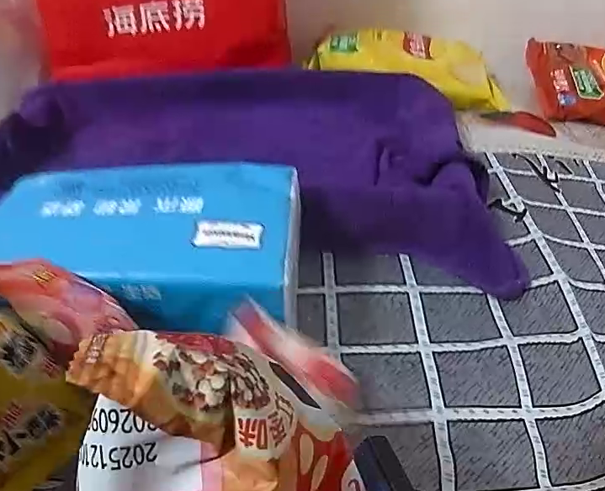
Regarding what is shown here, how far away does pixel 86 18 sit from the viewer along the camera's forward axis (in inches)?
16.54

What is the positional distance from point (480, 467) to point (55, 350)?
0.166m

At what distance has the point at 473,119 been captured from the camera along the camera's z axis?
44.1 cm

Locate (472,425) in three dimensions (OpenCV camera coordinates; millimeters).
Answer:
(72, 71, 197)

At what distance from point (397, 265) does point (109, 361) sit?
0.708 feet

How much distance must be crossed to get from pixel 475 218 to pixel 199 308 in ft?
0.493

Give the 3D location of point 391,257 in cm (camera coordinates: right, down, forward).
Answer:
(4.9, 0.6, 28.2)

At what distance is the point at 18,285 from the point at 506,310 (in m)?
0.222

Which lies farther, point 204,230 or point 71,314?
point 204,230

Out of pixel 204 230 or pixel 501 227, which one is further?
pixel 501 227

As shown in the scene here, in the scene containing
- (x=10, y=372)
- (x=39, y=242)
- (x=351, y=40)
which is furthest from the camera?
(x=351, y=40)

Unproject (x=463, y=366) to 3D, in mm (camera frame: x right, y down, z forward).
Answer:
(73, 52, 221)

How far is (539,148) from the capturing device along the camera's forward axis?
1.341ft

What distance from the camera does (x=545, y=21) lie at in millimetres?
512

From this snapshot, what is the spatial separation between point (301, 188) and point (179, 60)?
9.91 inches

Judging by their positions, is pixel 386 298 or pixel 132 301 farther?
pixel 386 298

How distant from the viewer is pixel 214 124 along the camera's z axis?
1.356ft

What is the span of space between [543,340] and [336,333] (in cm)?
10.2

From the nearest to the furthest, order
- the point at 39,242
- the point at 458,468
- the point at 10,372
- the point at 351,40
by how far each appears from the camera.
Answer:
the point at 10,372 → the point at 458,468 → the point at 39,242 → the point at 351,40

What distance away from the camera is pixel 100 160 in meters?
0.377

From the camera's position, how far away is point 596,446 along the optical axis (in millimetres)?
182

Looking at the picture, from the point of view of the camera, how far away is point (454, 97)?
1.460ft

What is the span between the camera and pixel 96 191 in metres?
0.230
